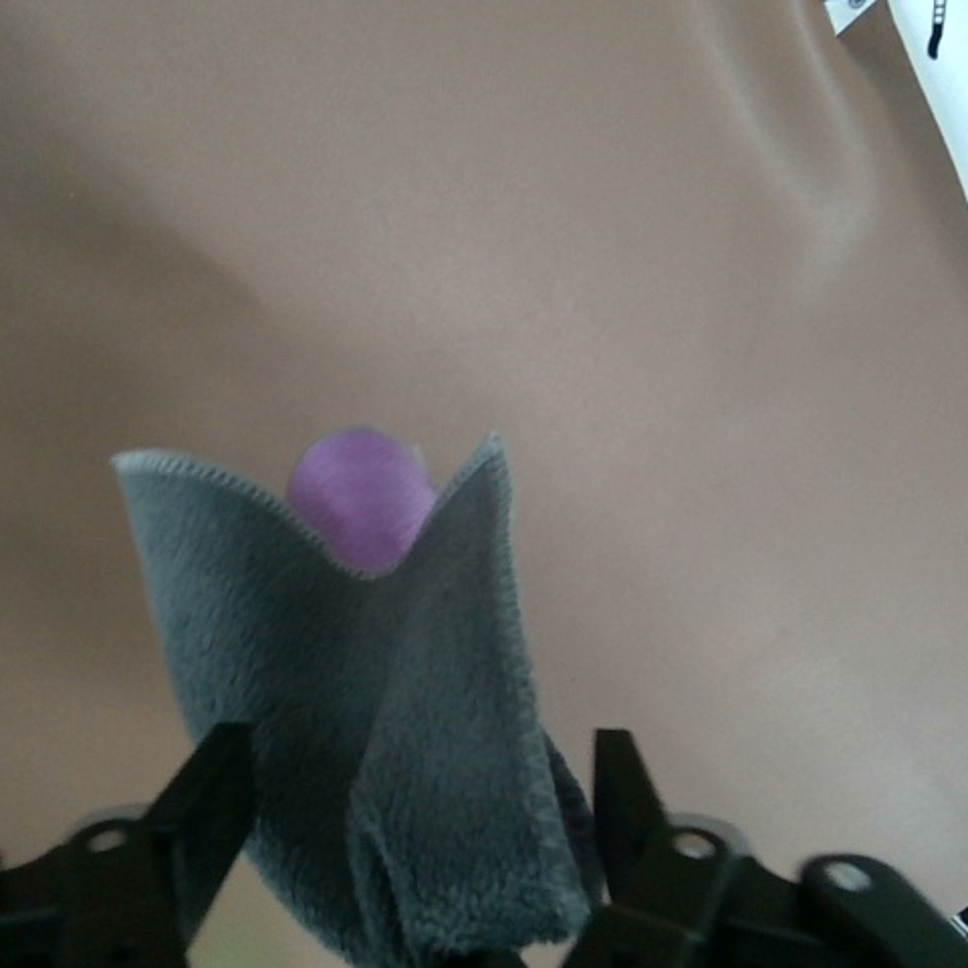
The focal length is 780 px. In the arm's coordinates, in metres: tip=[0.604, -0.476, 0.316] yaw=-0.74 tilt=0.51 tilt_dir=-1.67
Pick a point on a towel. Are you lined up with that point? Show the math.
Towel: at (422, 835)
Where the gripper would land: (405, 738)
Error right in the image ≈ -0.002 m
Error up in the image ≈ -0.008 m
Image right, in the arm's axes = (cos(yaw), sin(yaw)) = (cos(-0.74), sin(-0.74)) = (0.738, -0.674)
Image up, in the arm's axes = (-sin(yaw), cos(yaw)) = (0.674, 0.738)
Move = error right * image right + error up * image up = -0.002 * (0.738, -0.674) + (-0.008) * (0.674, 0.738) = (-0.007, -0.005) m
Target = tip + move = (0.604, -0.476) + (-0.007, -0.005) = (0.597, -0.481) m
Length of the move = sqrt((-0.007)^2 + (-0.005)^2) = 0.009 m
Lined up (within 0.02 m)? 0.009 < 0.02, so yes
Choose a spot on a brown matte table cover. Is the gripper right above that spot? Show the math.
Brown matte table cover: at (656, 243)
Where the gripper would land: (405, 738)
Error right in the image ≈ 0.239 m
Error up in the image ≈ 0.039 m
Image right, in the arm's axes = (cos(yaw), sin(yaw)) = (cos(-0.74), sin(-0.74)) = (0.738, -0.674)
Image up, in the arm's axes = (-sin(yaw), cos(yaw)) = (0.674, 0.738)
Move = error right * image right + error up * image up = 0.239 * (0.738, -0.674) + 0.039 * (0.674, 0.738) = (0.203, -0.132) m
Target = tip + move = (0.604, -0.476) + (0.203, -0.132) = (0.807, -0.608) m
Length of the move = sqrt(0.203^2 + (-0.132)^2) = 0.242 m
Lined up (within 0.02 m)? 0.242 >= 0.02, so no
